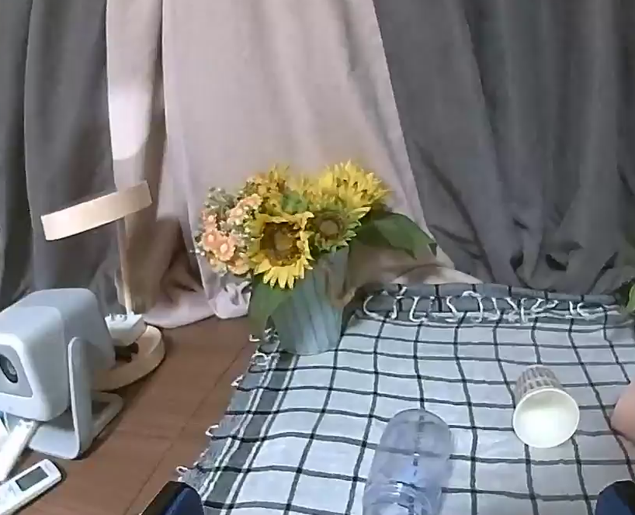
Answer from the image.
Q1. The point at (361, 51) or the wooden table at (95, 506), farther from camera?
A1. The more distant is the point at (361, 51).

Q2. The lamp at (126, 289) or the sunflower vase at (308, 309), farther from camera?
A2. The more distant is the lamp.

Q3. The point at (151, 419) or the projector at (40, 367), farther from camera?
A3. The more distant is the point at (151, 419).

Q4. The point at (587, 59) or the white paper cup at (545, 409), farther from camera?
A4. The more distant is the point at (587, 59).

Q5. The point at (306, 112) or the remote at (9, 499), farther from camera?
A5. The more distant is the point at (306, 112).

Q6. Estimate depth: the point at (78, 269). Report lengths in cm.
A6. Its depth is about 92.7 cm.

